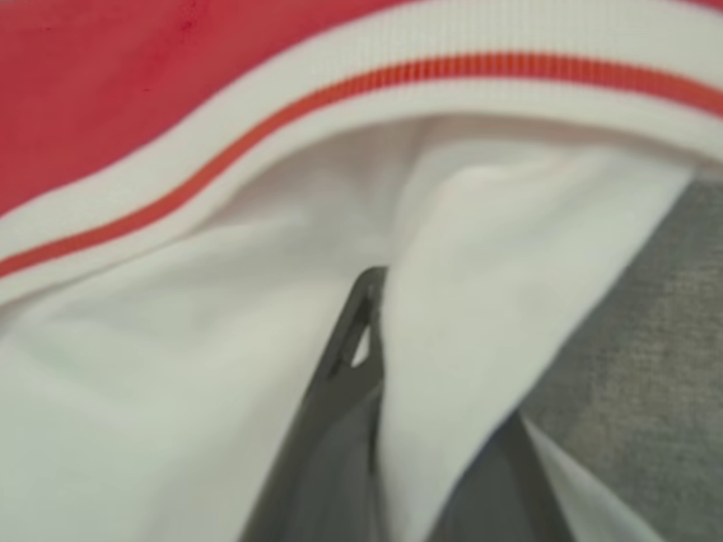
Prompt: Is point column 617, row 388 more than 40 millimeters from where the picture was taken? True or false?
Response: true

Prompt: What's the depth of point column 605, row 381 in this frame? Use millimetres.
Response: 91 millimeters

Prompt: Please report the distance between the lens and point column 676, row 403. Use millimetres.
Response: 87 millimeters

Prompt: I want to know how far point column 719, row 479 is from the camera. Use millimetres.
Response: 84 millimeters

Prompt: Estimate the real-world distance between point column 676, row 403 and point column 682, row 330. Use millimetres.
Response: 10 millimeters

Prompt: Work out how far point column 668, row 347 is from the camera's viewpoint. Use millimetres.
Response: 89 millimeters

